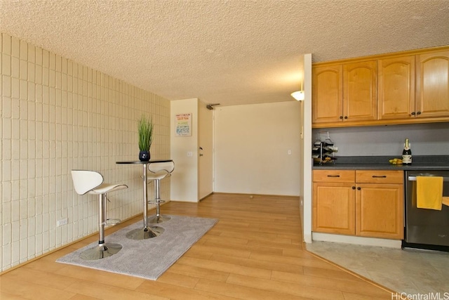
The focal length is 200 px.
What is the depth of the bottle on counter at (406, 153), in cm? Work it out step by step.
Opposite edges: (407, 138), (407, 165)
Physical size ~ 35.2 cm
Size in the image = 165 - 138 = 27 px
Depth = focal length * physical size / size in the image = 200 * 35.2 / 27 = 260.7 cm
